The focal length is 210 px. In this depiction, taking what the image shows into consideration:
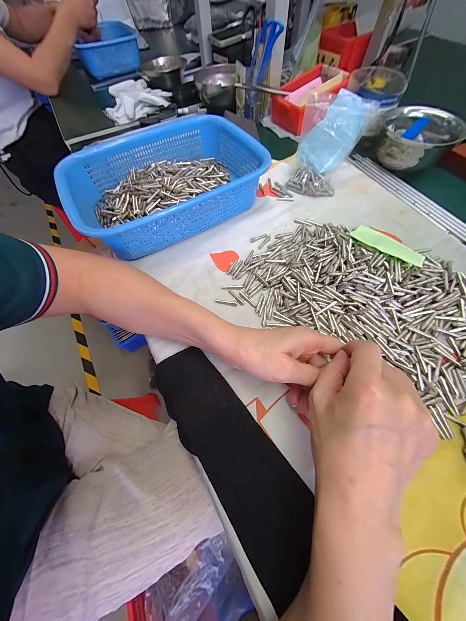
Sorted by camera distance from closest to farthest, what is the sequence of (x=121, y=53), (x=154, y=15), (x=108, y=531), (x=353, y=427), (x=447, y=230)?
1. (x=353, y=427)
2. (x=108, y=531)
3. (x=447, y=230)
4. (x=121, y=53)
5. (x=154, y=15)

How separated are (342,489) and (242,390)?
4.52 inches

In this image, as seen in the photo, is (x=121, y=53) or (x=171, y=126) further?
(x=121, y=53)

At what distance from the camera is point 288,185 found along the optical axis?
0.377 meters

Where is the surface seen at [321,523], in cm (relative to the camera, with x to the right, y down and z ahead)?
(5.5, 13.3, 13.2)

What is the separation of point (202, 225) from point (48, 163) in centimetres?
88.3

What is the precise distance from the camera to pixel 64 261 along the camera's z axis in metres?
0.232

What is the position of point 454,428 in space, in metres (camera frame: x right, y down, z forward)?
(0.214, 0.114, 0.203)

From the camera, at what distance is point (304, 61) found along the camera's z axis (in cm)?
50.0

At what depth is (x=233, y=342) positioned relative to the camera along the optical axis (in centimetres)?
19.0

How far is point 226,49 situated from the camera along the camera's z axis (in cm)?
52.6

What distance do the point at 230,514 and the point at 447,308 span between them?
32.5 centimetres

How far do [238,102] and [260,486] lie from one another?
0.686 m

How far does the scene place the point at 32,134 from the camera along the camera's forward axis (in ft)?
2.367

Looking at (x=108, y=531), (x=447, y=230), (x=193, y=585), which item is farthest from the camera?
(x=193, y=585)

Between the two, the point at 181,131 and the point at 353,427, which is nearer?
the point at 353,427

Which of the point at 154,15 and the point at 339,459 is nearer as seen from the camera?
the point at 339,459

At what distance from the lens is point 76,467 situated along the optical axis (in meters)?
0.335

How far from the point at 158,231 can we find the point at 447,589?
427mm

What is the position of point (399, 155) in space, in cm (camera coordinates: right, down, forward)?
(28.4, -26.5, 35.8)

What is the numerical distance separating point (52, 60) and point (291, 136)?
74.6 cm

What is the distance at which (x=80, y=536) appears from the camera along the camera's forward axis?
260 mm

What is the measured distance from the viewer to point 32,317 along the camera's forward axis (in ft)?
0.716
